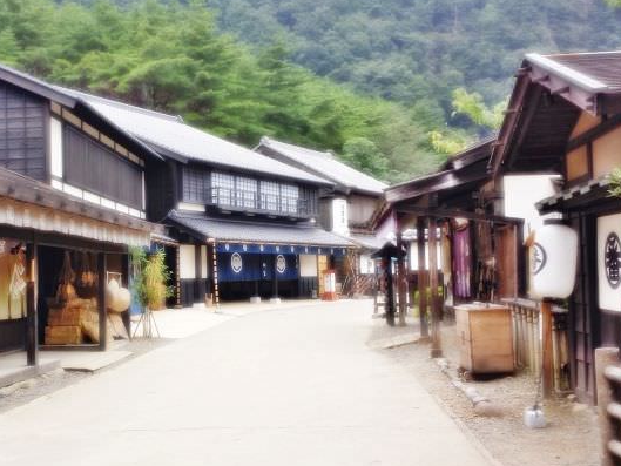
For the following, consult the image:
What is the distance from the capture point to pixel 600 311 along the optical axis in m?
8.58

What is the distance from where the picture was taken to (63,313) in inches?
667

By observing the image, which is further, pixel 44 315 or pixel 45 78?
pixel 45 78

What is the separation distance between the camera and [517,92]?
8.67m

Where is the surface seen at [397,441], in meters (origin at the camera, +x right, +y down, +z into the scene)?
(0.81, 1.95, 7.58)

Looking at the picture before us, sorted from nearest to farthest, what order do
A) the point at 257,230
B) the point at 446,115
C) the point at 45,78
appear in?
the point at 257,230, the point at 45,78, the point at 446,115

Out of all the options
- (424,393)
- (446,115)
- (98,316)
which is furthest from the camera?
(446,115)

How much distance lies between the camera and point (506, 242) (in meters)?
15.5

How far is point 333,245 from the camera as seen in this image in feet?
124

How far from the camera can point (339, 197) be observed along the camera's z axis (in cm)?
4504

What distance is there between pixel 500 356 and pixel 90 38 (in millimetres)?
43370

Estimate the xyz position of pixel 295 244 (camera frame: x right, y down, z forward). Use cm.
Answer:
(-66, 51, 3500)

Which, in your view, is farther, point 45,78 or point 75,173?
point 45,78

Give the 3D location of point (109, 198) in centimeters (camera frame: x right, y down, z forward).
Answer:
(-560, -95, 2271)

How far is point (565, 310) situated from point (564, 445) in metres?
2.66

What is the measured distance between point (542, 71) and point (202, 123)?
42.4 m

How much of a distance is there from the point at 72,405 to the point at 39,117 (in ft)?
30.9

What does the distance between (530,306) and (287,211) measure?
90.5 ft

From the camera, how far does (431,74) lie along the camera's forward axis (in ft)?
249

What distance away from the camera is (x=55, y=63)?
152ft

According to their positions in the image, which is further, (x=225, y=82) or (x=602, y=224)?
(x=225, y=82)

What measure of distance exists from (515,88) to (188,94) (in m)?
41.4

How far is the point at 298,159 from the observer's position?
45653 mm
